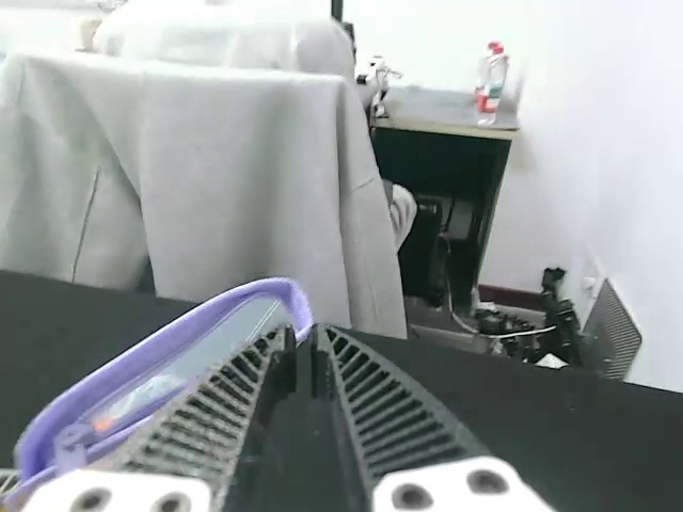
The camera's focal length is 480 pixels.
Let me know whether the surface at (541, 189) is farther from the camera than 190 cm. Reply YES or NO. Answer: NO
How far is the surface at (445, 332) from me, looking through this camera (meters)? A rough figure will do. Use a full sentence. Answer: The surface at (445, 332) lies at roughly 1.43 m from the camera.
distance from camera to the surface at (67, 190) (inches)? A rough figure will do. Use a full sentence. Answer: Relative to the camera, the surface at (67, 190) sits at a depth of 23 in.
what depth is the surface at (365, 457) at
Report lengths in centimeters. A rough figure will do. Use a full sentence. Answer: Looking through the camera, the surface at (365, 457) is about 9 cm away.
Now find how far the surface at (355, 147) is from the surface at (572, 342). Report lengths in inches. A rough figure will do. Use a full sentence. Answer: The segment joining the surface at (572, 342) and the surface at (355, 147) has a length of 36 in.
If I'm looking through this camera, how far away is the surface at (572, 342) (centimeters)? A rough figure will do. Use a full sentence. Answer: In camera coordinates, the surface at (572, 342) has a depth of 122 cm.
